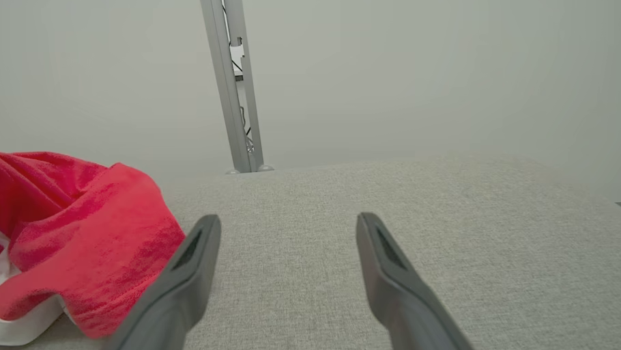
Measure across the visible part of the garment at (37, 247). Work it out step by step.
Actual span ≈ 13.9 cm
Edge pixels: (30, 341), (46, 152)
Apparent span = √((46 − 30)² + (341 − 152)²) = 190 px
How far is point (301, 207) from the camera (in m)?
0.341
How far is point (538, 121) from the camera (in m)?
0.701
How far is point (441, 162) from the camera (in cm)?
41.7
